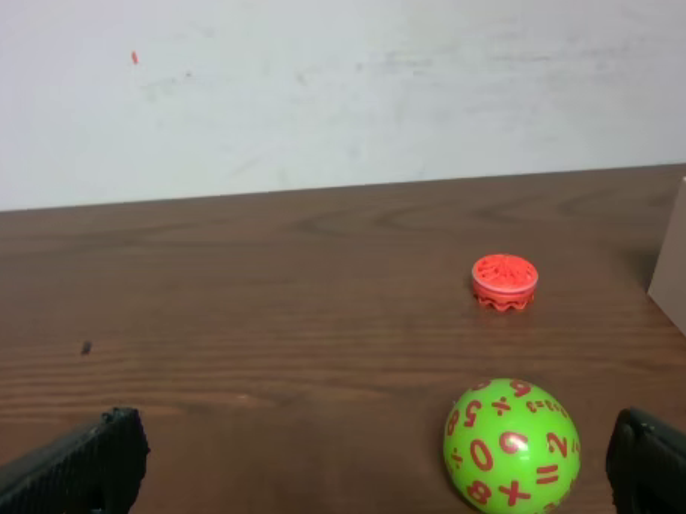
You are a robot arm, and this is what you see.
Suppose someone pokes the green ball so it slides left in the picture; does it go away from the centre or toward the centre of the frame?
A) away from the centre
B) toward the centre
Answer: B) toward the centre
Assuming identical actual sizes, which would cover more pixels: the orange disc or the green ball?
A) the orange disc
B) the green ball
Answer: B) the green ball
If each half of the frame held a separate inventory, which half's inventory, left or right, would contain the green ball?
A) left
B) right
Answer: B) right
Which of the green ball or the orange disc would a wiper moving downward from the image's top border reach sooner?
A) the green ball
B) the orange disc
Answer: B) the orange disc
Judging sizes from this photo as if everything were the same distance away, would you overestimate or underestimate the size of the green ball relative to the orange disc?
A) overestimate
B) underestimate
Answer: A) overestimate
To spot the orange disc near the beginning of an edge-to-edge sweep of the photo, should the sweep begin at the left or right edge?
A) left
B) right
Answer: B) right
